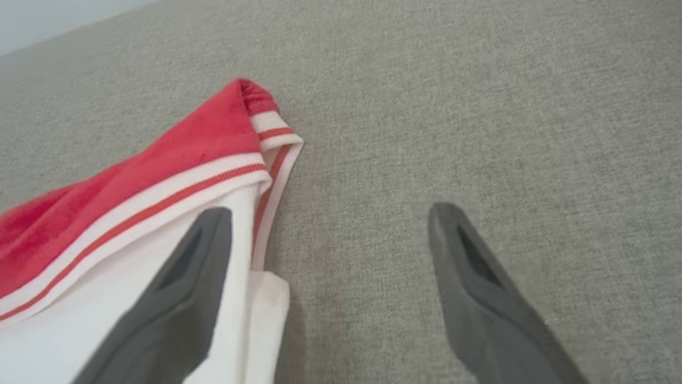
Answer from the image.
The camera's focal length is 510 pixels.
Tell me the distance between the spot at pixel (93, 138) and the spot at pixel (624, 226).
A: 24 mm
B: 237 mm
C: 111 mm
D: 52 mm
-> B
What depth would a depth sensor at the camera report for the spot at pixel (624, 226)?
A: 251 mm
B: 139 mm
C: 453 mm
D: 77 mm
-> B
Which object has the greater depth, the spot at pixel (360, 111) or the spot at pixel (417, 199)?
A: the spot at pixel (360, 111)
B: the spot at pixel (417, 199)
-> A
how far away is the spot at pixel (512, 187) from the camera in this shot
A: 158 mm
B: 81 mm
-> A
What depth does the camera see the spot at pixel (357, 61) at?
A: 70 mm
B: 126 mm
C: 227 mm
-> C
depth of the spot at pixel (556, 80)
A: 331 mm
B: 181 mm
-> B
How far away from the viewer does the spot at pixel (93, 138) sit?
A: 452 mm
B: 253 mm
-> B
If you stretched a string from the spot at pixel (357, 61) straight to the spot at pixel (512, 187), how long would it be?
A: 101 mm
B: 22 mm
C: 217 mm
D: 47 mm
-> A
